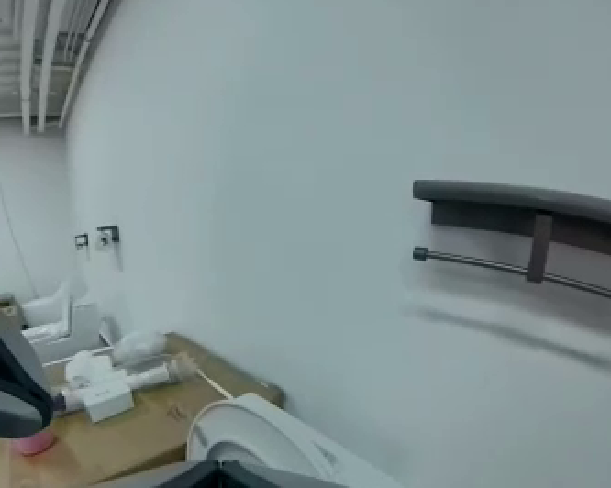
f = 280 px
Query: Need depth of the surface at 219,155 from the camera. In cm, please. Use a full sentence.
Result: The surface at 219,155 appears at a camera distance of 72.8 cm.
Query: Find the distance between the surface at 266,435 and the camera. In cm, please. Use a full sentence.
Result: In camera coordinates, the surface at 266,435 has a depth of 26.5 cm.
Query: Could you estimate how far the surface at 85,101 is from the camera (cm)? Use a full sentence.
Result: The camera is separated from the surface at 85,101 by 185.7 cm.
